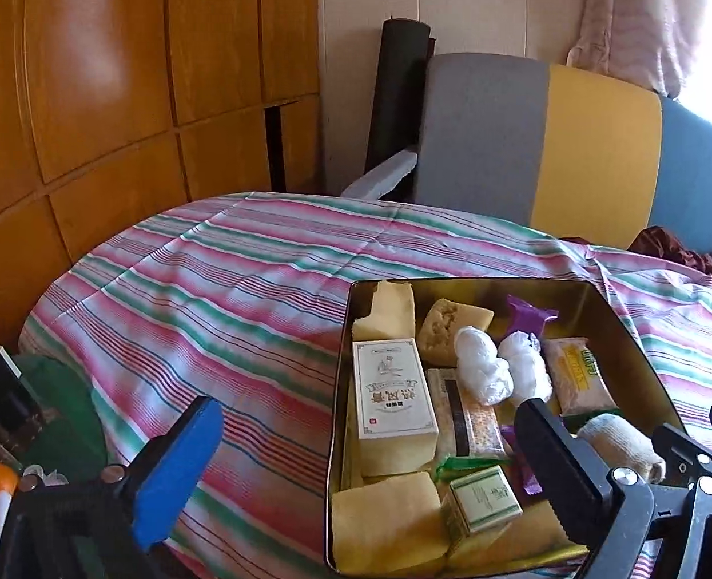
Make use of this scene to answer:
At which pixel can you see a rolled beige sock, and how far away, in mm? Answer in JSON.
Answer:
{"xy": [616, 438], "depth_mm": 183}

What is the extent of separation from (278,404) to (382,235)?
33.0 centimetres

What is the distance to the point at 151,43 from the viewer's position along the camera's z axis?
1.878ft

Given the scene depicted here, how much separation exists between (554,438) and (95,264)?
705 millimetres

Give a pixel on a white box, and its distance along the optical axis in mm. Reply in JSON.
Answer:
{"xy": [393, 398], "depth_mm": 231}

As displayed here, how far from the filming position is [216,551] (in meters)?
0.181

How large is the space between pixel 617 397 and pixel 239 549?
360mm

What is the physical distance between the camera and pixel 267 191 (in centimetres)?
119.7

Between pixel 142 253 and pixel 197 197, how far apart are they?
405 millimetres

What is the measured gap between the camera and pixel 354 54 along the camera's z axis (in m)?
1.180

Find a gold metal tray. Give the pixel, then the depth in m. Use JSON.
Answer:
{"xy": [338, 409], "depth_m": 0.232}

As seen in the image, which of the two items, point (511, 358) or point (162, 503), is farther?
point (511, 358)

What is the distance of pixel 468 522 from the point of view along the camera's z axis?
0.134m

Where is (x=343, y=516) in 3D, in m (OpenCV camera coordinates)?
(-0.008, 0.132, 0.175)

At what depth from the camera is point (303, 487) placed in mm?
227

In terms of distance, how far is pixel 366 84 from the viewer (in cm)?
123.8

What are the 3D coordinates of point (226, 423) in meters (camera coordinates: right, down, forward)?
(-0.112, 0.115, 0.272)

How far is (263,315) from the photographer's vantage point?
393mm

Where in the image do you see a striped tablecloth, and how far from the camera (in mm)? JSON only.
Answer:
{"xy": [210, 295], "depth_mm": 428}

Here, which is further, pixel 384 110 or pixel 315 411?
pixel 384 110

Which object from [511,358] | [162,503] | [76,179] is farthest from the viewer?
[76,179]
